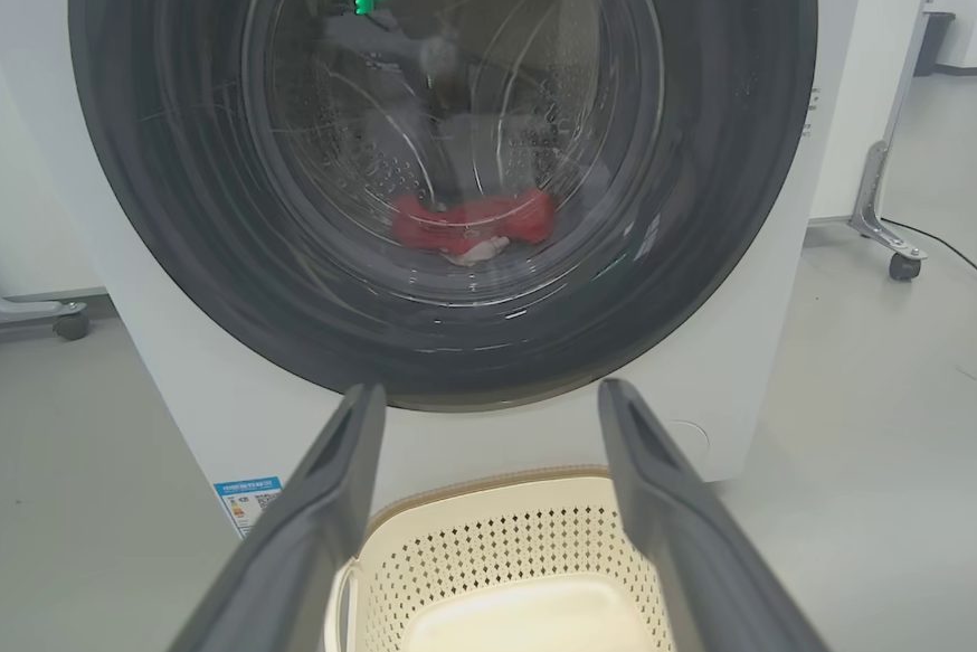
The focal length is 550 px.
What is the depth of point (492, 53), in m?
0.419
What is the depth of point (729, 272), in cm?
41.1
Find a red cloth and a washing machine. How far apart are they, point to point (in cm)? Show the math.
Red cloth: pixel (519, 217), depth ≈ 49.3 cm
Washing machine: pixel (429, 133), depth ≈ 46.2 cm
Difference in the image plane ≈ 10.2 cm
Depth difference = 49.3 − 46.2 = 3.1 cm
Straight-line distance = √(difference in the image plane² + depth difference²) = √(10.2² + 3.1²) = 10.7 cm
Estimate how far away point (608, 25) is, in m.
0.385
